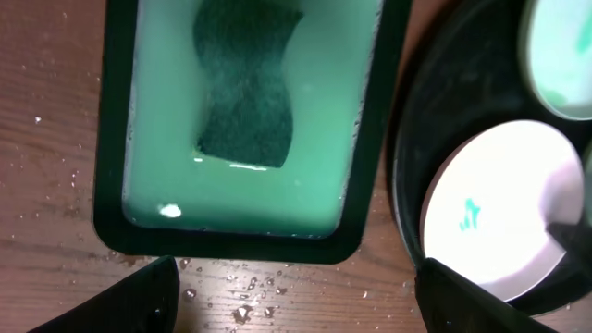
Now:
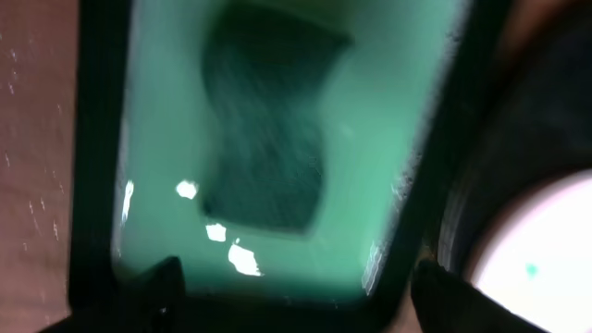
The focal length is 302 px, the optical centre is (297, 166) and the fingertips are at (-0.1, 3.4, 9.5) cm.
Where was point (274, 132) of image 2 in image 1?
[250, 83]
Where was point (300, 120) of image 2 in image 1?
[269, 76]
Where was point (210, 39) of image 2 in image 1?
[198, 16]
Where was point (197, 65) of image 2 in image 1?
[189, 36]
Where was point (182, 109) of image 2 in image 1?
[179, 69]
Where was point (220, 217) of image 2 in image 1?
[211, 154]
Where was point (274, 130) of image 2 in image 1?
[250, 82]
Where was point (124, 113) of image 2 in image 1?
[133, 77]
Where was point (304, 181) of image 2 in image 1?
[277, 124]
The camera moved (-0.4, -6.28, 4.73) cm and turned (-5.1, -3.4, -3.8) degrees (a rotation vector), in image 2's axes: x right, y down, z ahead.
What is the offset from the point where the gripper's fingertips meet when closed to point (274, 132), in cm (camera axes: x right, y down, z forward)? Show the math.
Match in image 1: (250, 83)
Lens distortion: small
Without the rotation = (250, 83) rotated by (5.1, 3.4, 3.8) degrees = (274, 52)
Shift in y = 52 - 132 = -80 px
Pixels from centre = 52 - 166 = -114 px
Depth = (focal length · move down - pixels from centre · move ahead) / shift = (302 · (-6.28) - (-114) · 4.73) / (-80) = (-1896.56 - (-539.22)) / (-80) = -1357.34 / (-80) = 17.0 cm
Right of the camera = (x - centre x) · depth / focal length = (274 - 297) · 17.0 / 302 = -1.3 cm
Down from the camera = (y - centre y) · depth / focal length = (132 - 166) · 17.0 / 302 = -1.9 cm
From the fingertips = (right, down, depth) - fingertips = (-1.3, -1.9, 17.0) - (-0.1, 3.4, 9.5) = (-1.2, -5.3, 7.5) cm
Between the fingers? no
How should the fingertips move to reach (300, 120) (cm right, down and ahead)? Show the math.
Match in image 1: (269, 76)
Lens distortion: small
Without the rotation = (269, 76) rotated by (5.1, 3.4, 3.8) degrees = (293, 45)
Shift in y = 45 - 120 = -75 px
Pixels from centre = 45 - 166 = -121 px
Depth = (focal length · move down - pixels from centre · move ahead) / shift = (302 · (-6.28) - (-121) · 4.73) / (-75) = (-1896.56 - (-572.33)) / (-75) = -1324.23 / (-75) = 17.7 cm
Right of the camera = (x - centre x) · depth / focal length = (300 - 297) · 17.7 / 302 = 0.2 cm
Down from the camera = (y - centre y) · depth / focal length = (120 - 166) · 17.7 / 302 = -2.7 cm
From the fingertips = (right, down, depth) - fingertips = (0.2, -2.7, 17.7) - (-0.1, 3.4, 9.5) = (0.3, -6.1, 8.2) cm
Between the fingers? no
